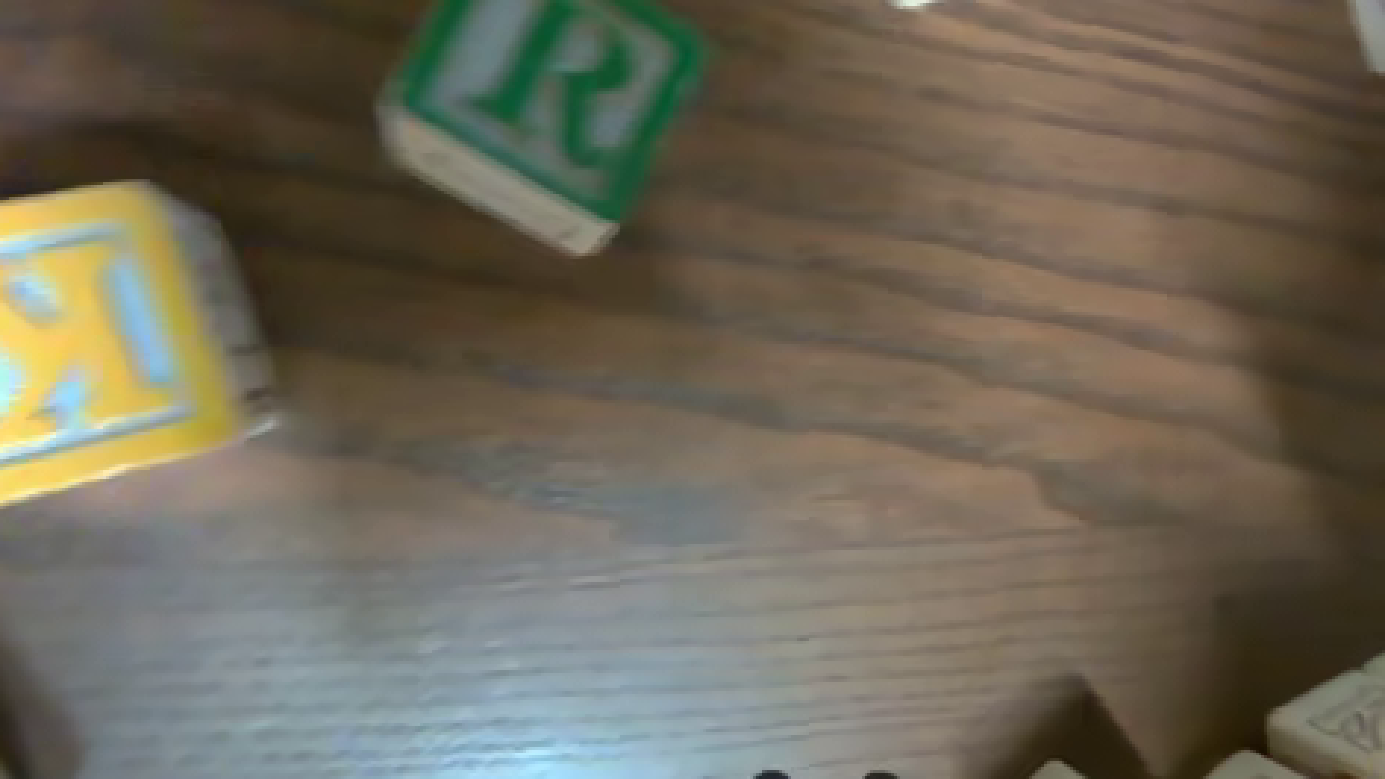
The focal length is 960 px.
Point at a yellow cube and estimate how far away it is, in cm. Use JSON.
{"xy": [66, 354], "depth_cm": 10.4}
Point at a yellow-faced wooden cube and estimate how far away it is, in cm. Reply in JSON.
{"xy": [1380, 736], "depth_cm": 19.2}
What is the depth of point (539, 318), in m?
0.149
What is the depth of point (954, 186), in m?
0.169
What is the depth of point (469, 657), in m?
0.152
